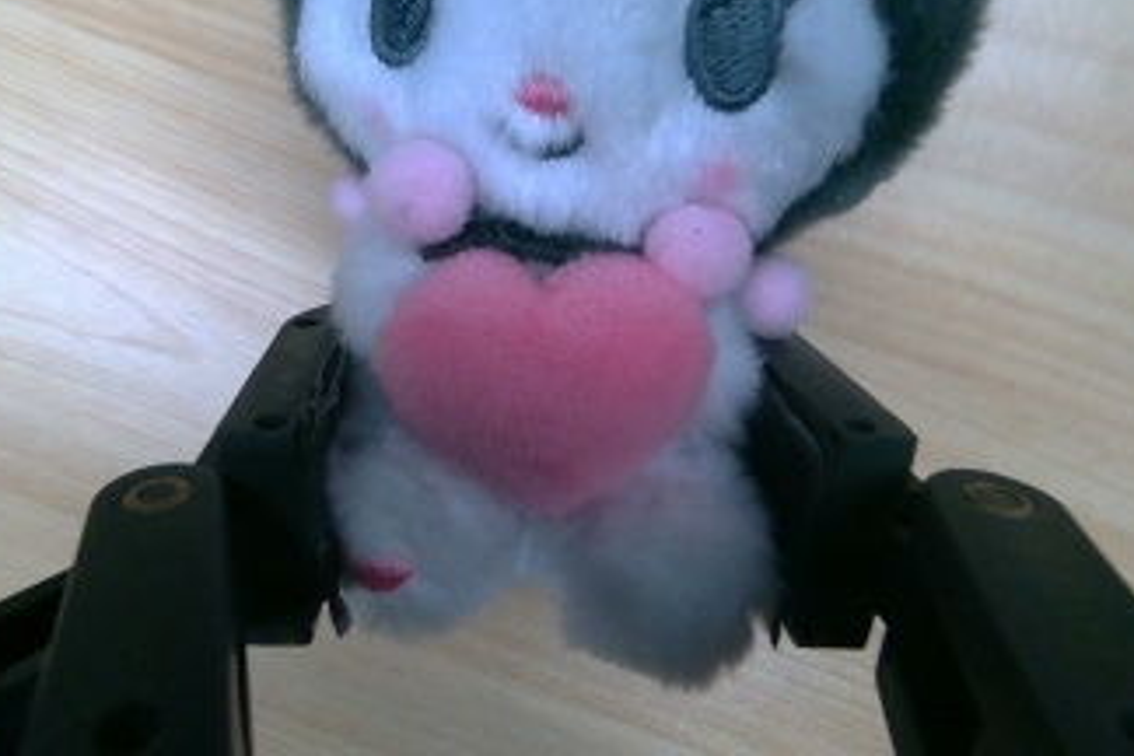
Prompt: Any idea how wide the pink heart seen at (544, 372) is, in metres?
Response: About 0.027 m, judging by the image.

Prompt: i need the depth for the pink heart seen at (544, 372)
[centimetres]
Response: Roughly 6.9 cm.

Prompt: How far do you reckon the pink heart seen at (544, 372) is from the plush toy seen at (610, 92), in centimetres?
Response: Best guess: 2.6 cm.

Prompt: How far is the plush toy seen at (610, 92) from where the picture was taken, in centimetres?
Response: The depth is 6.8 cm.

